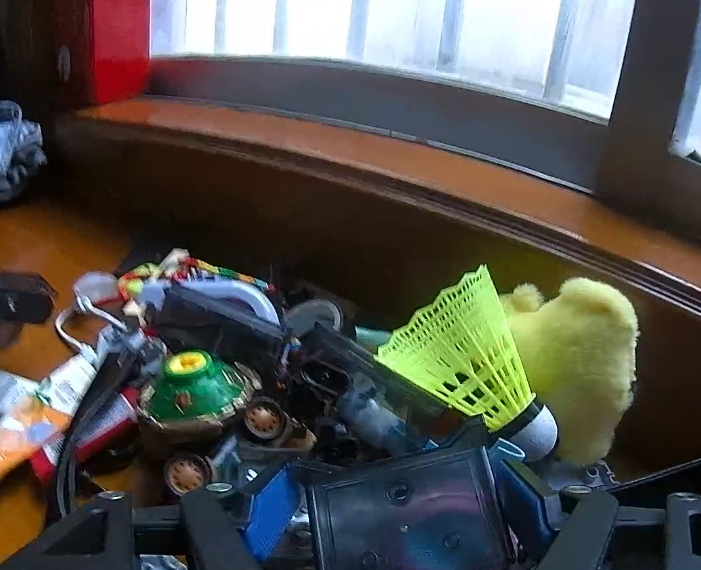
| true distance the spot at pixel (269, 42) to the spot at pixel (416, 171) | 41 centimeters |
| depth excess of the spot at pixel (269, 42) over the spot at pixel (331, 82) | 15 centimeters |
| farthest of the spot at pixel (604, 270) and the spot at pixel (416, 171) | The spot at pixel (416, 171) |
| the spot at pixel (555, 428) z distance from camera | 19 centimeters |
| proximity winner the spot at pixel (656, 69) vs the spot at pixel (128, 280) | The spot at pixel (656, 69) |
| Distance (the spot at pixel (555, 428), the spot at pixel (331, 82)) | 37 centimeters |
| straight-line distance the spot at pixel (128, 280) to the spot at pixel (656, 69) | 37 centimeters |
